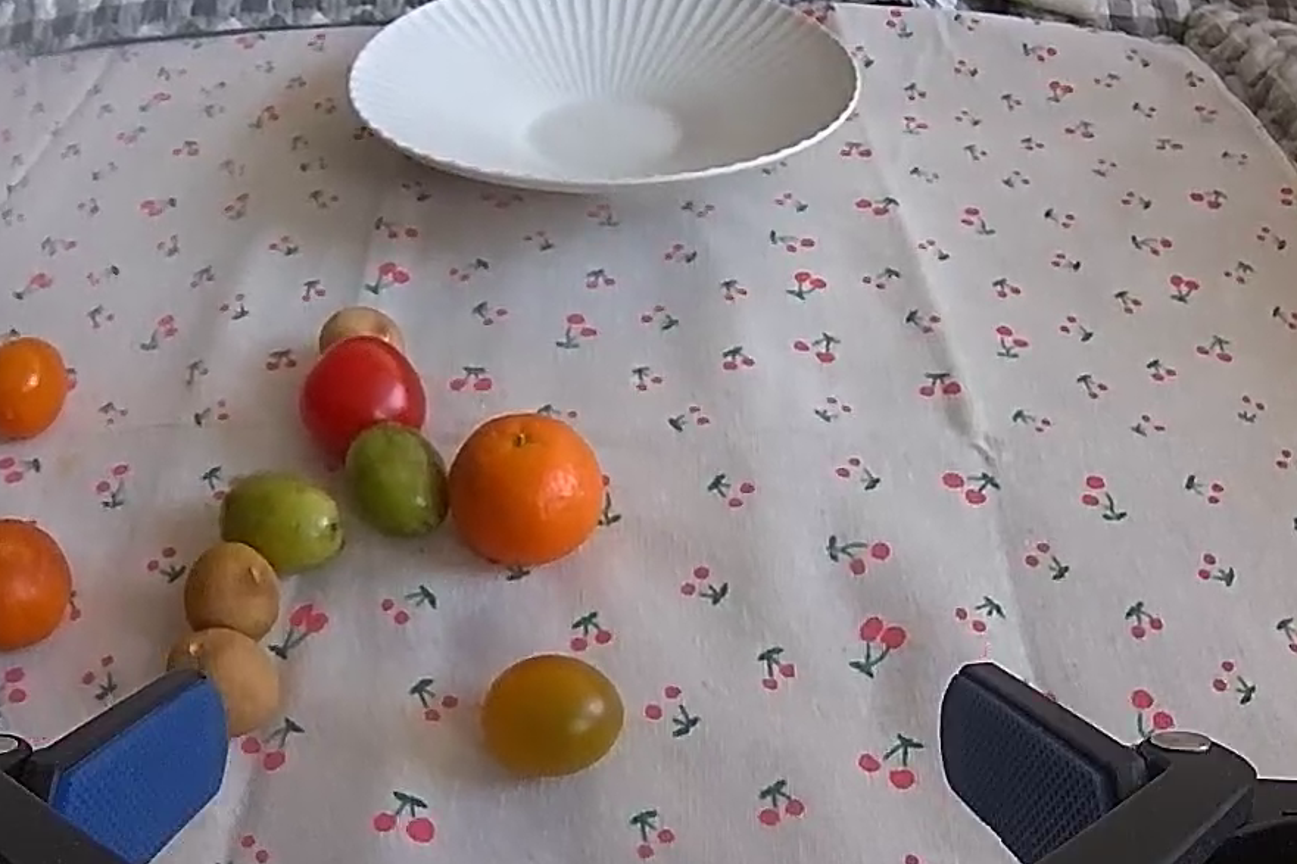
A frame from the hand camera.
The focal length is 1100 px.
Query: Set the gripper width for the small orange fruit at 523,487: how wide is it, in metres?
Result: 0.041 metres
Query: Need the closer of the white ribbed bowl at 548,83 and the red tomato at 359,381 to the camera.
Result: The red tomato is the nearer one.
